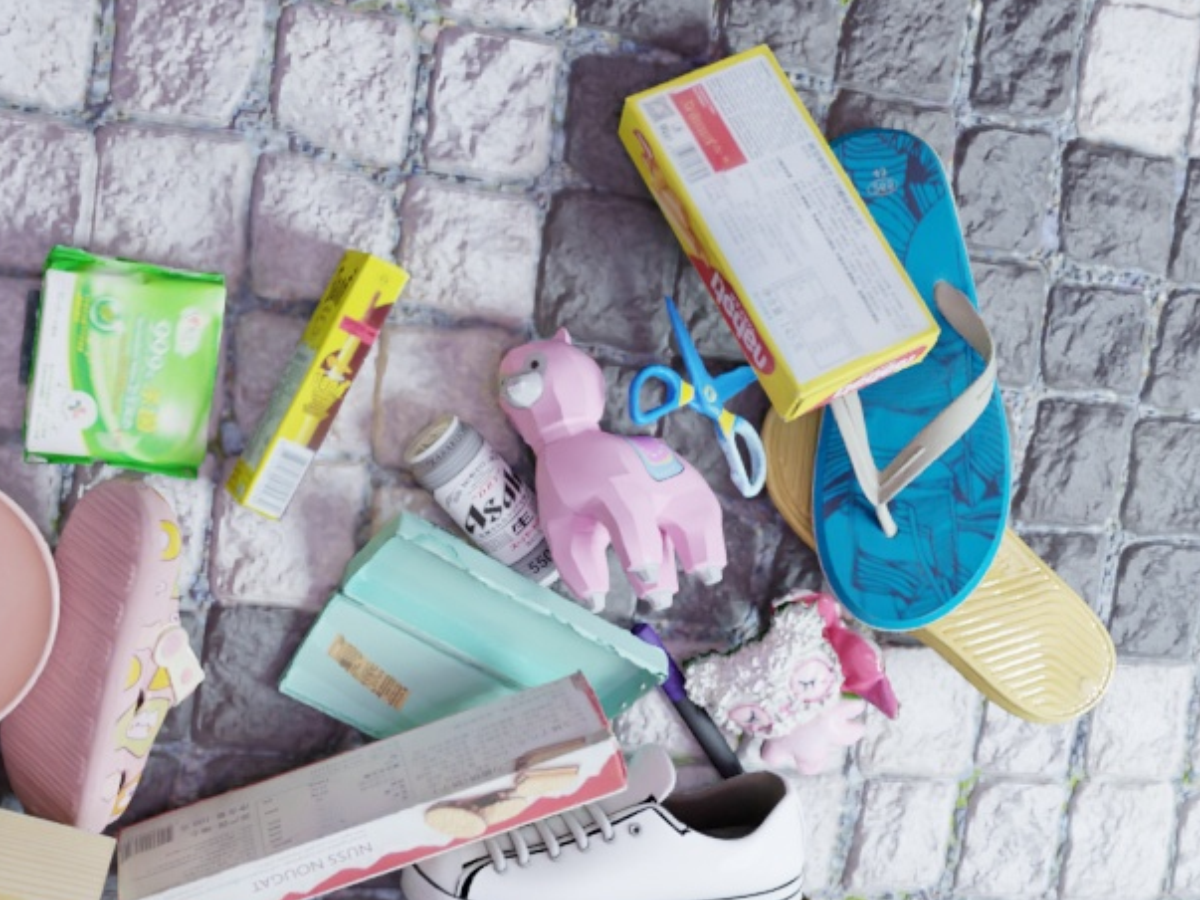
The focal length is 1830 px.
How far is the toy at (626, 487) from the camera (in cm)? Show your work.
Edges: (558, 329), (663, 609)
True span across the view ≈ 16.8 cm
Apparent span = √((663 − 558)² + (609 − 329)²) = 299 px
Distance = focal length × true span ÷ apparent span = 1830 × 16.8 ÷ 299 = 102.8 cm
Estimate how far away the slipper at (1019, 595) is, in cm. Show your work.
Edges: (764, 417), (1102, 695)
True span across the view ≈ 26.5 cm
Apparent span = √((1102 − 764)² + (695 − 417)²) = 438 px
Distance = focal length × true span ÷ apparent span = 1830 × 26.5 ÷ 438 = 110.7 cm
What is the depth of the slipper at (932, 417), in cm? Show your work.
Edges: (926, 142), (897, 633)
True span across the view ≈ 28.2 cm
Apparent span = √((926 − 897)² + (633 − 142)²) = 492 px
Distance = focal length × true span ÷ apparent span = 1830 × 28.2 ÷ 492 = 104.9 cm
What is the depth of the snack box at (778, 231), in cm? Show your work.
Edges: (687, 74), (866, 386)
True span across the view ≈ 19.9 cm
Apparent span = √((866 − 687)² + (386 − 74)²) = 360 px
Distance = focal length × true span ÷ apparent span = 1830 × 19.9 ÷ 360 = 101.2 cm
